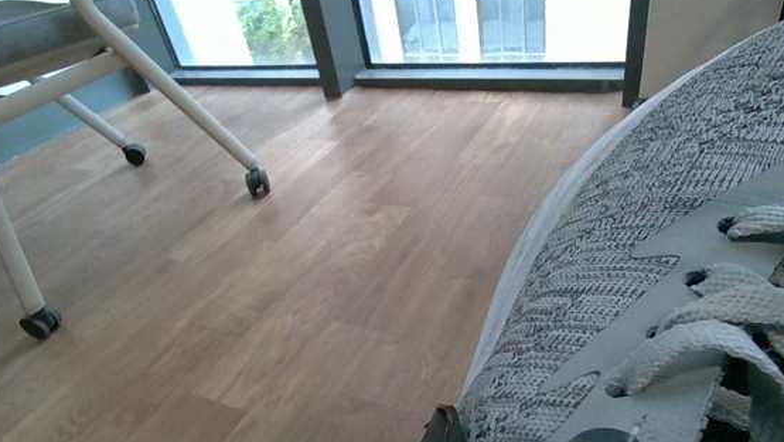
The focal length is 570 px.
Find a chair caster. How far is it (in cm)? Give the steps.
Position in the image: (40, 323)
Edge pixels: (28, 334), (53, 309)
Apparent size = √((53 - 28)² + (334 - 309)²) = 35 px
Real size ≈ 6.0 cm
Distance from the camera = focal length × real size / apparent size = 570 × 6.0 / 35 = 97.7 cm
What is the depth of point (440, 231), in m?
1.087
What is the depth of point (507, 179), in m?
1.203
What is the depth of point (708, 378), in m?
0.073
